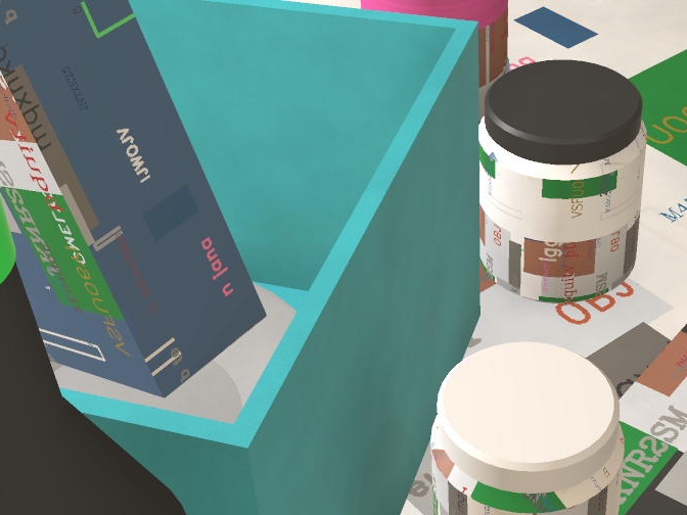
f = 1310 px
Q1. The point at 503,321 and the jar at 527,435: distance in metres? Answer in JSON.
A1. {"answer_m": 0.227}

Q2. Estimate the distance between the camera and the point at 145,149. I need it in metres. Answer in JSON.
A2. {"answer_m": 0.508}

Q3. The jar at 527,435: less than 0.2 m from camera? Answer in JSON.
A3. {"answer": false}

